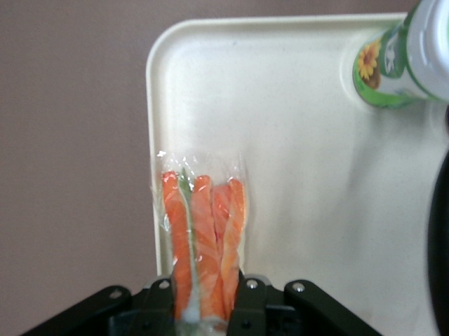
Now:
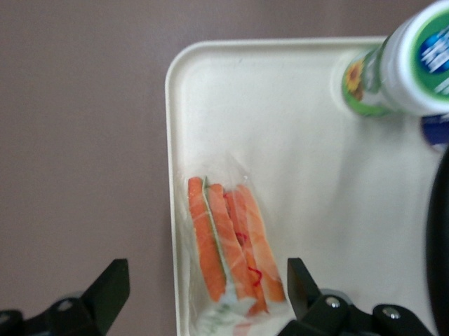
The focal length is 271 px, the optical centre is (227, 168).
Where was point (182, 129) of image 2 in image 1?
[167, 124]
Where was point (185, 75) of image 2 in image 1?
[170, 61]
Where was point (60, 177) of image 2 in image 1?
[31, 178]
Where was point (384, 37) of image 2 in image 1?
[404, 13]
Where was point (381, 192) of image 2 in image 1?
[398, 197]
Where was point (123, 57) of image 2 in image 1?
[99, 39]
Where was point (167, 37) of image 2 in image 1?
[149, 16]
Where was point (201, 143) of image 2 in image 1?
[189, 140]
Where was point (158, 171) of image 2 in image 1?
[141, 172]
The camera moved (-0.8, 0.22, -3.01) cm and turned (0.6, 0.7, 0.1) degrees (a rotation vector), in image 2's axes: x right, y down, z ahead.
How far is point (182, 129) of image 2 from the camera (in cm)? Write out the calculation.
In image 1: (167, 124)
Lens distortion: small
Corrected for the turn = (167, 124) rotated by (-0.6, -0.7, -0.1) degrees = (164, 127)
Shift in x = 164 - 182 = -18 px
Pixels from centre = 164 - 227 = -63 px
Depth = (focal length · move right - pixels from centre · move ahead) / shift = (271 · (-0.8) - (-63) · (-3.01)) / (-18) = (-216.8 - 189.63) / (-18) = -406.43 / (-18) = 22.6 cm
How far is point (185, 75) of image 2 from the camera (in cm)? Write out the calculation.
In image 1: (170, 61)
Lens distortion: small
Corrected for the turn = (170, 61) rotated by (-0.6, -0.7, -0.1) degrees = (167, 64)
Shift in x = 167 - 185 = -18 px
Pixels from centre = 167 - 227 = -60 px
Depth = (focal length · move right - pixels from centre · move ahead) / shift = (271 · (-0.8) - (-60) · (-3.01)) / (-18) = (-216.8 - 180.6) / (-18) = -397.4 / (-18) = 22.1 cm
